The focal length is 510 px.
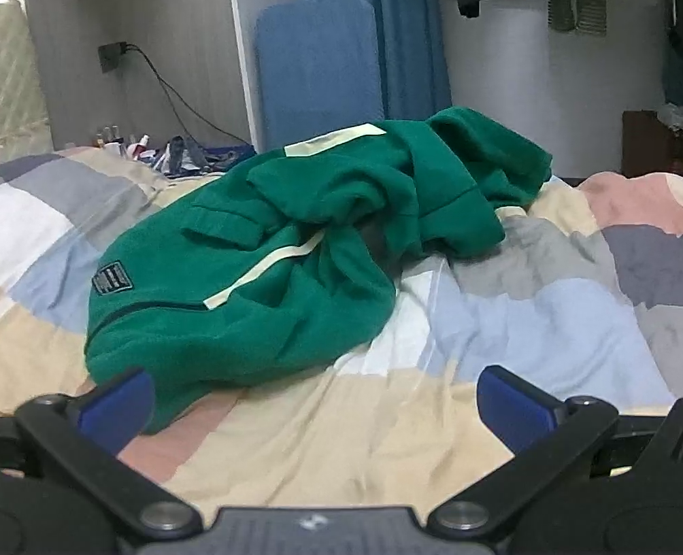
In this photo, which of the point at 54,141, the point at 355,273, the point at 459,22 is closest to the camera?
the point at 355,273

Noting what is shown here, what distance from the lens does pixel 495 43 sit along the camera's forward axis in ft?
7.003

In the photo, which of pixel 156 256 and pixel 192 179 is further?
pixel 192 179

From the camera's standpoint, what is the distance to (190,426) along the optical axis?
1.436 feet

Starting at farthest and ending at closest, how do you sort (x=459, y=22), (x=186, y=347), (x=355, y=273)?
(x=459, y=22), (x=355, y=273), (x=186, y=347)

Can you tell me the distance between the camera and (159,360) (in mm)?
426

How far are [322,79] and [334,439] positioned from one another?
129.7cm

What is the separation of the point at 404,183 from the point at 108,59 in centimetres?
136.3

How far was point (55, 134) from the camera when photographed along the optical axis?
126.9cm

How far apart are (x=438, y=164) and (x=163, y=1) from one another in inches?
51.09

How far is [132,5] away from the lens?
142.5 centimetres

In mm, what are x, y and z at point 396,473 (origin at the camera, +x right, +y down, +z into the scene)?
(35, 123, 299)

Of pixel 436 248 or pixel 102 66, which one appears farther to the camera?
pixel 102 66

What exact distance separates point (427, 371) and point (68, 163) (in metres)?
0.810

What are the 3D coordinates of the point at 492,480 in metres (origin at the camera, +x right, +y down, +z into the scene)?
(0.022, 0.030, 0.068)

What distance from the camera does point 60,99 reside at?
50.28 inches

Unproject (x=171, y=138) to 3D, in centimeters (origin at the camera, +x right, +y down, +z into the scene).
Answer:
(-59.0, -48.1, 164.1)

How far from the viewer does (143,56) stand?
4.958 feet

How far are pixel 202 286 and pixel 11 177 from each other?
1.702 feet

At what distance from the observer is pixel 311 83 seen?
4.861ft

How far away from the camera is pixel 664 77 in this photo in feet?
6.337

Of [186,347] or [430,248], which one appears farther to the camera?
[430,248]

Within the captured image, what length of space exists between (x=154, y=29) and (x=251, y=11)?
33.2 cm
